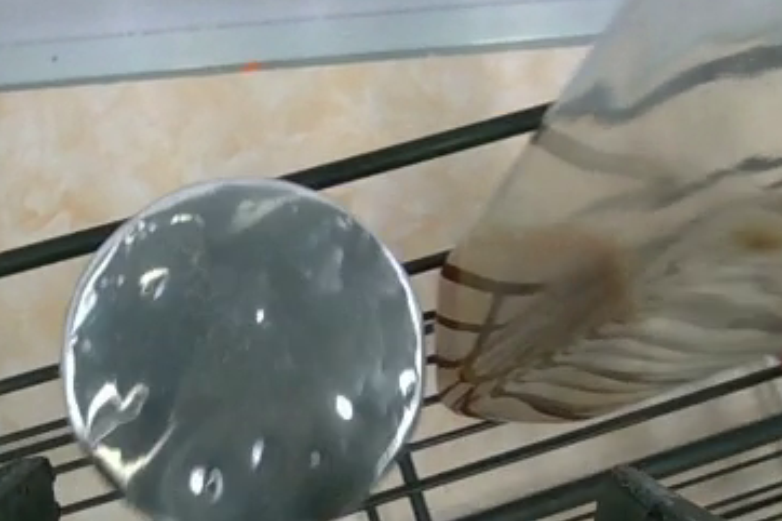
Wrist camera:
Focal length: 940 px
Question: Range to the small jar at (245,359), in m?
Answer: 0.143 m from the camera.

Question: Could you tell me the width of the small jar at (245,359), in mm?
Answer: About 55 mm, judging by the image.

